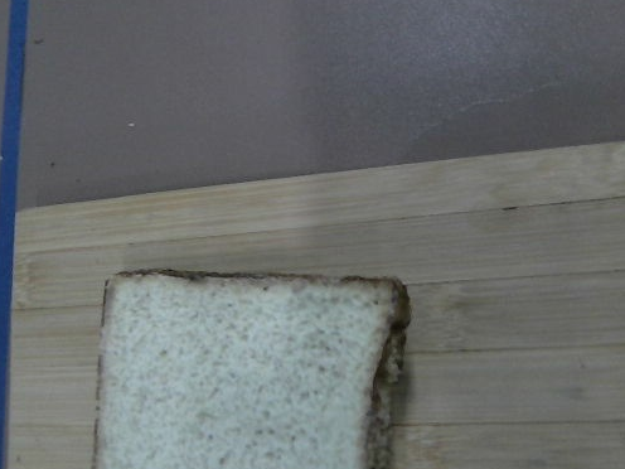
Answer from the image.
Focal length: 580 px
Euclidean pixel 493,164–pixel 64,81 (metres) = 0.19
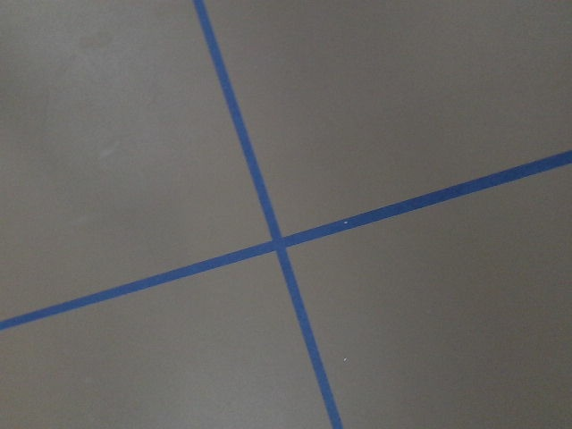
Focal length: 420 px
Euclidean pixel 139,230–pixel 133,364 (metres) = 0.14
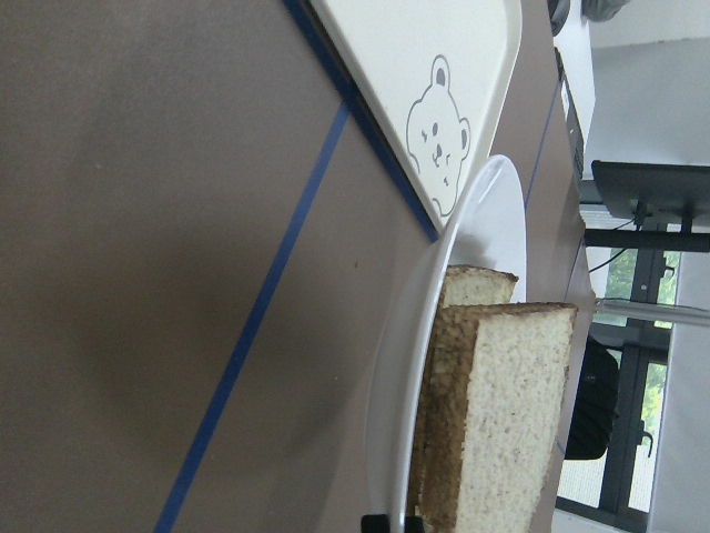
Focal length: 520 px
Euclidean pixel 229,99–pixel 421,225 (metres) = 0.21
